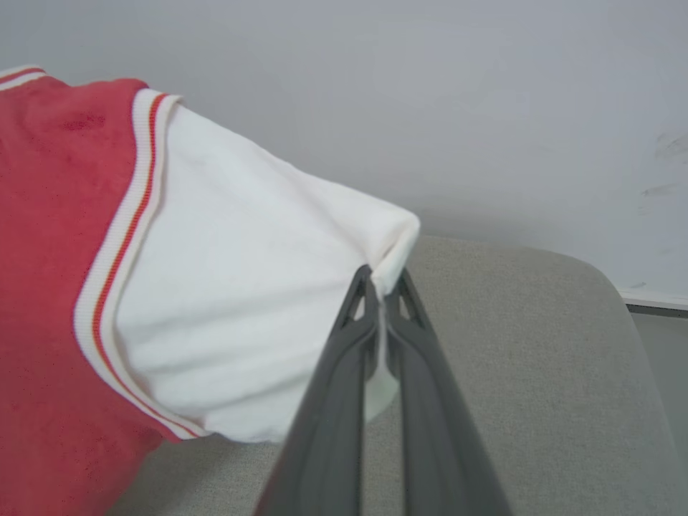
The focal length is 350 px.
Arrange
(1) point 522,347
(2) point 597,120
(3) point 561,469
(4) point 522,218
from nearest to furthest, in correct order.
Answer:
(3) point 561,469 < (1) point 522,347 < (2) point 597,120 < (4) point 522,218

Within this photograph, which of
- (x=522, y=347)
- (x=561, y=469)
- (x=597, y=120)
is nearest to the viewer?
(x=561, y=469)

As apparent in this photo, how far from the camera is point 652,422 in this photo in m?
0.327

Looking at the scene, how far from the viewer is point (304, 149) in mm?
540

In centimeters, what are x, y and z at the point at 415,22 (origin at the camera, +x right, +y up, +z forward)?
(7.9, 26.4, 37.9)

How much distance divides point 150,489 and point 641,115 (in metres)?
0.679

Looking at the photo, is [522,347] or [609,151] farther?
[609,151]

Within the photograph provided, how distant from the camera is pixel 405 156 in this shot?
524mm

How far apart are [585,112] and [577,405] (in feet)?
1.196

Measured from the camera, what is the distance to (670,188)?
49.3 centimetres

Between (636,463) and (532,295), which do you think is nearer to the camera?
(636,463)

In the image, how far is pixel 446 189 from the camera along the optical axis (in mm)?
563

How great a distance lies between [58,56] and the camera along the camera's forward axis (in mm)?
477

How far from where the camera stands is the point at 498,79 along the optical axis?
412mm

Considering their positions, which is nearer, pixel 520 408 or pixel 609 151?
pixel 520 408

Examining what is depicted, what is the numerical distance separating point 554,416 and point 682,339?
2.060 feet

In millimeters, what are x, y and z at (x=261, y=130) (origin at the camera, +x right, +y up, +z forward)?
(-121, 187, 524)

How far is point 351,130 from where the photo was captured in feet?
1.644

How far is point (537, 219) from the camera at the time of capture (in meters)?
0.587

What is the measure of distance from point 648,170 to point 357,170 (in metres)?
0.444

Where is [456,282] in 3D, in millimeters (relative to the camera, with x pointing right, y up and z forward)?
(138, -29, 420)

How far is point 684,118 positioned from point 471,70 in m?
0.299

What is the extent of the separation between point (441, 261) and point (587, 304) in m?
0.191
